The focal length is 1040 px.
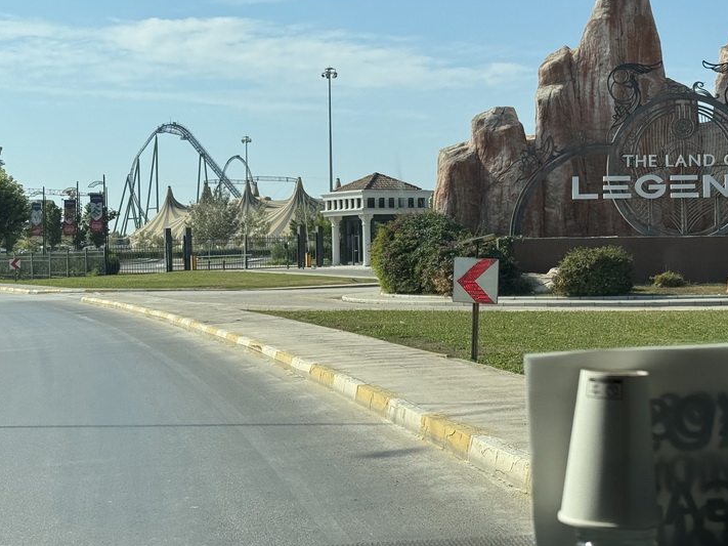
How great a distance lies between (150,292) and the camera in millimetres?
39189

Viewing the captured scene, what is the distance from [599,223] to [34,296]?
22.7 m

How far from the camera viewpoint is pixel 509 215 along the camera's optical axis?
136 feet

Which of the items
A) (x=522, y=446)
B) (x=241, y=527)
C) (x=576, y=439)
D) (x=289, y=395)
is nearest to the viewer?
(x=576, y=439)

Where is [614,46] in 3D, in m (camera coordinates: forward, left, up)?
(44.44, -10.94, 9.87)

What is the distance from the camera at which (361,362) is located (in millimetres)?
13274

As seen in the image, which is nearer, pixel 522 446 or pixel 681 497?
pixel 681 497

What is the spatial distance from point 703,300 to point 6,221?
2219 inches

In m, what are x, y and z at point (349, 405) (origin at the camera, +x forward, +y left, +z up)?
(10.70, 0.14, -1.35)

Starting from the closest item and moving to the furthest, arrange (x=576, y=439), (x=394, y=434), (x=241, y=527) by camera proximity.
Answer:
(x=576, y=439) → (x=241, y=527) → (x=394, y=434)

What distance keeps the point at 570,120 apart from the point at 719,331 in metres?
27.6

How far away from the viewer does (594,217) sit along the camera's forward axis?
42.9m

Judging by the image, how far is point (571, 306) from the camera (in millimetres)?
25978

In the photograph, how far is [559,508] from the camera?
2.71 metres

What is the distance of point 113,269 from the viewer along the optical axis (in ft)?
206

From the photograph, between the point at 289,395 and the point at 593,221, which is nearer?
the point at 289,395

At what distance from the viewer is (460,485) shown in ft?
23.0

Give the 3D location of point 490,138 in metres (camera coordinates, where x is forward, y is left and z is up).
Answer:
(42.91, -5.29, 5.59)

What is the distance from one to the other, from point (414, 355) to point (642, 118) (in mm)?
21922

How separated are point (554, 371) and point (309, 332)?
15492mm

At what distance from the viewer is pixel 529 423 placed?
275 centimetres

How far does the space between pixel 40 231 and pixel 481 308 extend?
51.4m

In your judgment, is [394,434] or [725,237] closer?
[394,434]
